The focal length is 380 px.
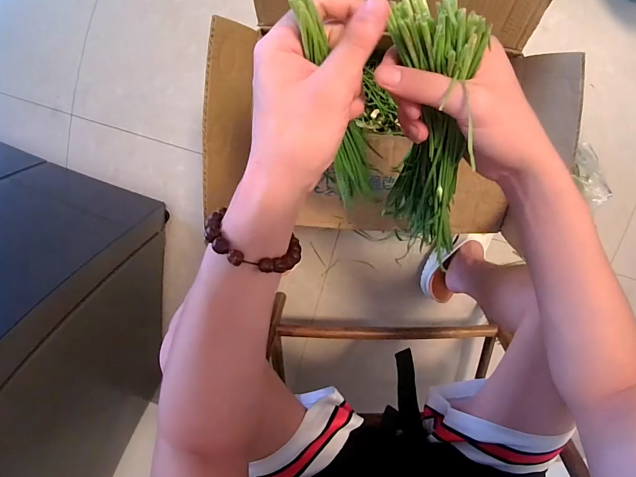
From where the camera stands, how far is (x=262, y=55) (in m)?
0.202

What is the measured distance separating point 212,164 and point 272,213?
7.40 inches

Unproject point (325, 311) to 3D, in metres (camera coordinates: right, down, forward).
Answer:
(0.016, 0.188, 0.955)

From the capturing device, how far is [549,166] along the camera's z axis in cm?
20.9

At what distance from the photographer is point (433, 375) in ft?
3.614

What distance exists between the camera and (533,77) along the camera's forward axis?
0.398 meters

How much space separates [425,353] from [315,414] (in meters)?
0.758

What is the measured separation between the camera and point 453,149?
0.249m

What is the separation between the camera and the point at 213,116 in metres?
0.365

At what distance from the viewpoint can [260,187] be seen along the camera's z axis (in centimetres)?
22.0

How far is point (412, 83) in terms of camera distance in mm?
203

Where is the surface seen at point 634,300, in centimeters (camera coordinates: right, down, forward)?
(97.7, 23.3, 86.1)

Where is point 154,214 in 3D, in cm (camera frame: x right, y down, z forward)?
(-37.9, -4.7, 80.8)

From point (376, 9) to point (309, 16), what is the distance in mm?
38

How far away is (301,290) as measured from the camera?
93.7 centimetres
